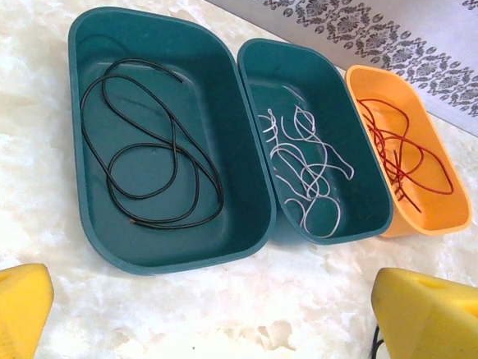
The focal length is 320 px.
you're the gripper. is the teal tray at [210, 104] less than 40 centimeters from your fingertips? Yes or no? yes
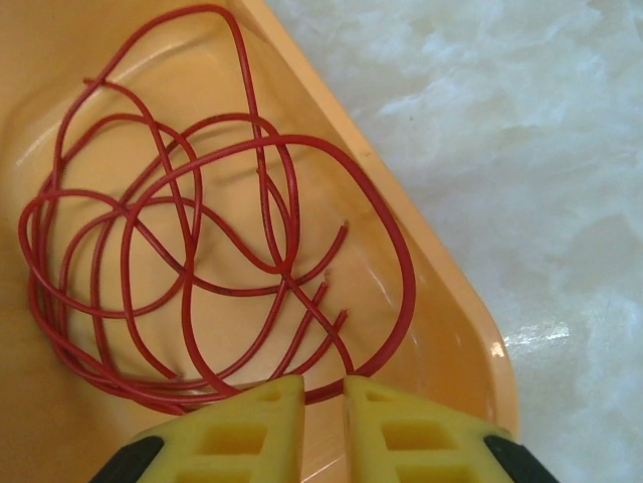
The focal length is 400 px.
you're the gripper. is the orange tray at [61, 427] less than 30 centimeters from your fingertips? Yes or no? yes
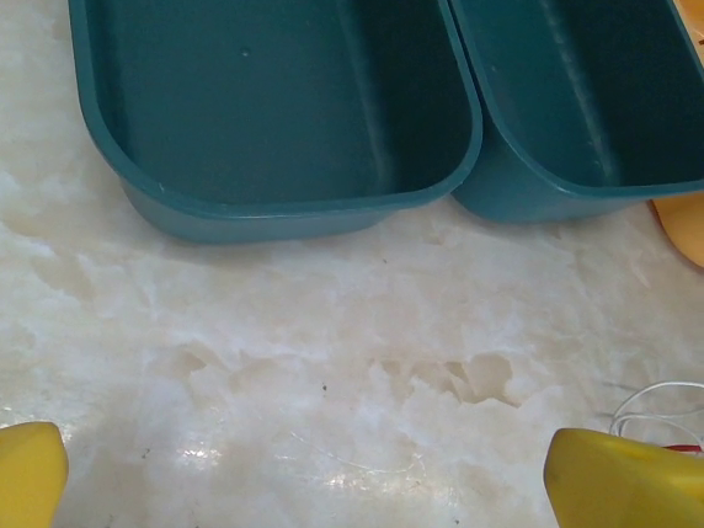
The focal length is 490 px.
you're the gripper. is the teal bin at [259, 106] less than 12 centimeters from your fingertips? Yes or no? no
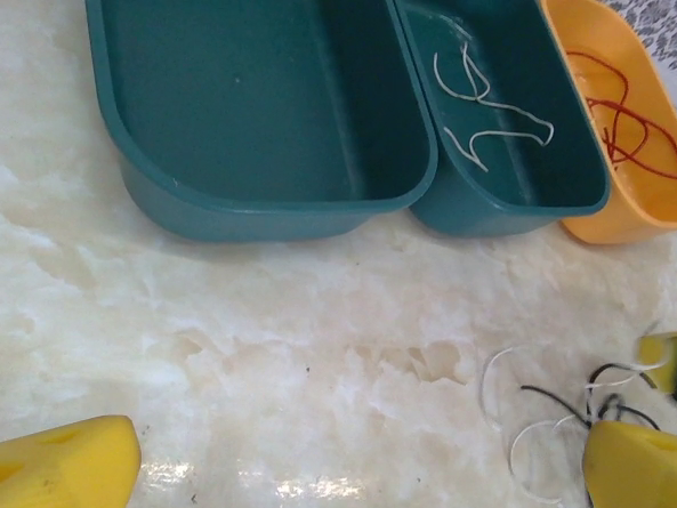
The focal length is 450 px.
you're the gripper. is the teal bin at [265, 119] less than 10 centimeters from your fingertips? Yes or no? no
